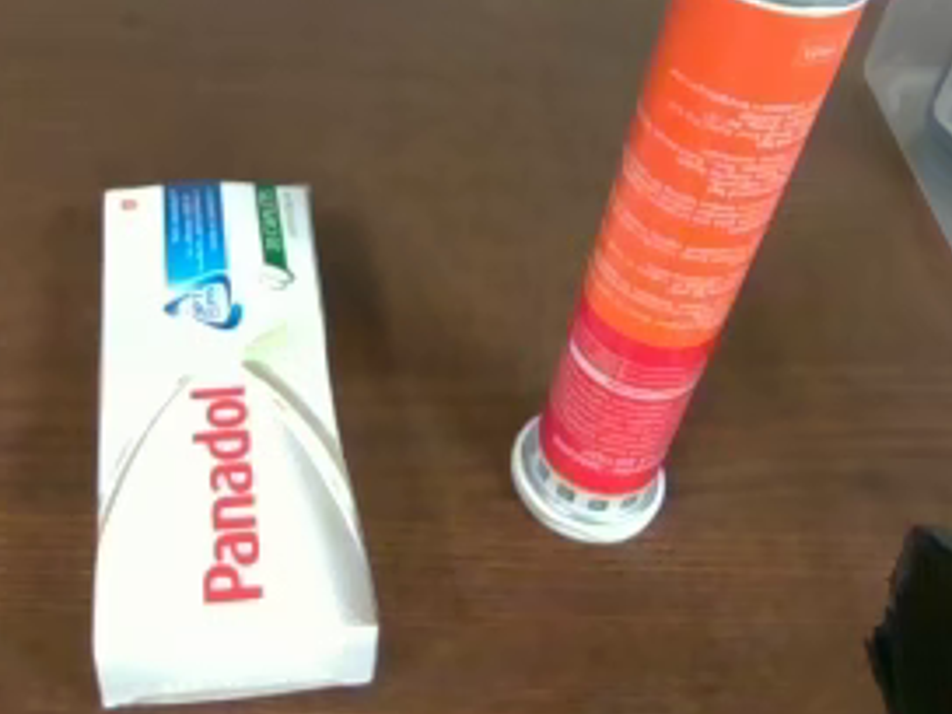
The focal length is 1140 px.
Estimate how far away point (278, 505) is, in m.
0.217
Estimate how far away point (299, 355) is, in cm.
24.6
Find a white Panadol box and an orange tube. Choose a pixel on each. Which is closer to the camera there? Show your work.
White Panadol box: pixel (222, 442), depth ~ 22.7 cm
Orange tube: pixel (694, 211), depth ~ 18.9 cm
Comparison: 18.9 < 22.7
Closer: orange tube
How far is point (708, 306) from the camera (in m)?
0.206
